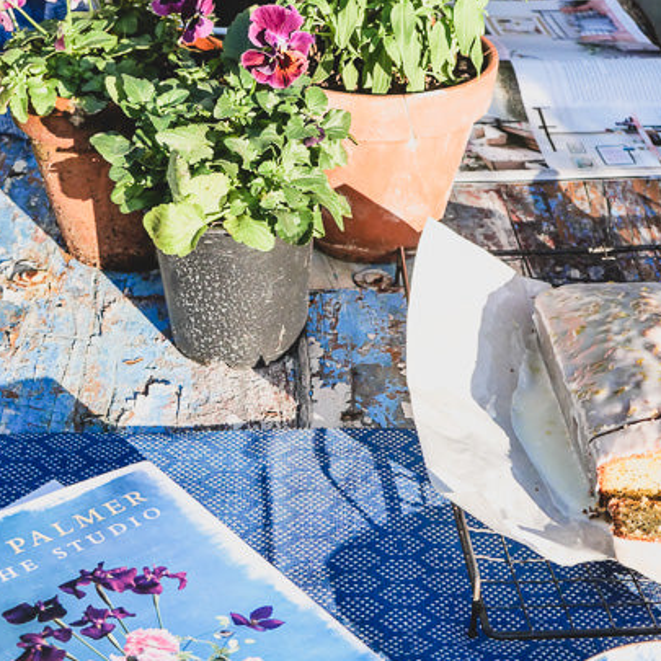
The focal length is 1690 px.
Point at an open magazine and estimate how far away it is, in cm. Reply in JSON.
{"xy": [586, 100], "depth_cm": 154.2}
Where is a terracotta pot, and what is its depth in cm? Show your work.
Pixel: (402, 162)
Edge pixels: (338, 257), (483, 39)
Apparent size = sqrt((483 - 338)^2 + (257 - 39)^2) = 262 px
Actual size: about 19.5 cm
Distance from the camera = focal length * actual size / apparent size = 1690 * 19.5 / 262 = 125.8 cm
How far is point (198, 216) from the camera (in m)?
1.121
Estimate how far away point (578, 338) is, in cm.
109.5
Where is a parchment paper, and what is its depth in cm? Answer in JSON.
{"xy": [524, 415], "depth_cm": 110.2}
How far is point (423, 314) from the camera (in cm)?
115.0
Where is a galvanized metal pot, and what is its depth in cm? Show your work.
Pixel: (235, 299)
Edge pixels: (168, 302), (306, 296)
Apparent size = sqrt((306 - 168)^2 + (302 - 296)^2) = 138 px
Actual size: about 9.5 cm
Distance from the camera = focal length * actual size / apparent size = 1690 * 9.5 / 138 = 116.3 cm
